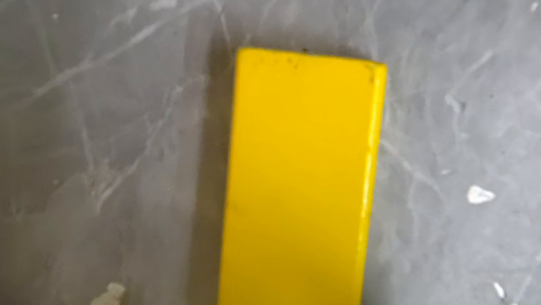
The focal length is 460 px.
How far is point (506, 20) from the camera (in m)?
0.100
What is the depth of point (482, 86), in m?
0.102
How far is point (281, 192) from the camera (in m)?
0.092
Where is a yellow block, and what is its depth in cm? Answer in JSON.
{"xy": [309, 102], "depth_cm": 9.0}
